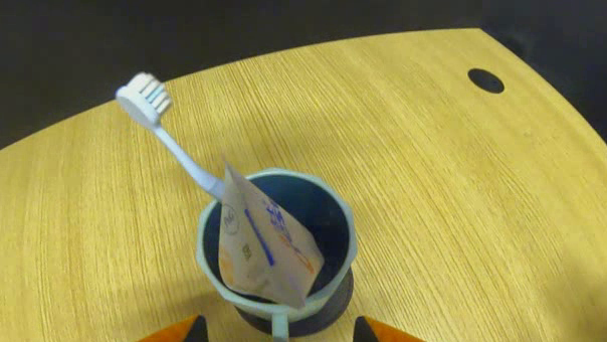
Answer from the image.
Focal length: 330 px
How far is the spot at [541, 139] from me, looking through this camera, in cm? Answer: It's roughly 38.2 cm from the lens.
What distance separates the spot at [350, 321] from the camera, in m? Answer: About 0.243 m.
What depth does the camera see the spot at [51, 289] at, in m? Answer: Depth: 0.256 m.
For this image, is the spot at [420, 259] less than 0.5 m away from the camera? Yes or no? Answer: yes
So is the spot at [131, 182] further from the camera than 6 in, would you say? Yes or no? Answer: yes
